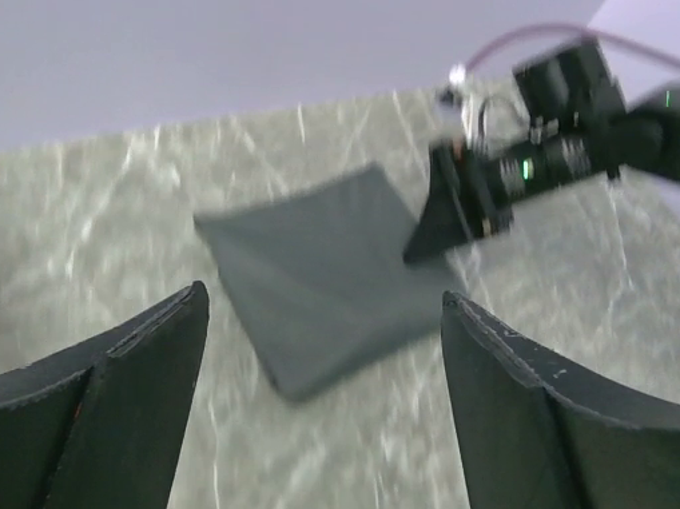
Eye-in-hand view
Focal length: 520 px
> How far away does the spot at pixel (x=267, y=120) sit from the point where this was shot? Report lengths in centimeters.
Estimated at 63.8 cm.
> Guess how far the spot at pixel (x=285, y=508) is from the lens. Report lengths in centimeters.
About 41.5 cm.
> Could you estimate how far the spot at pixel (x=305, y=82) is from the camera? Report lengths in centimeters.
Approximately 64.6 cm.
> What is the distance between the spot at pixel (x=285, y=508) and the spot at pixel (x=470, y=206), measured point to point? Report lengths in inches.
Roughly 11.9 in.
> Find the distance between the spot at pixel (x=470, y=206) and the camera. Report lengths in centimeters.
It's 48.2 cm away.
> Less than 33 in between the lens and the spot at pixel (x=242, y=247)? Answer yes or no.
Yes.
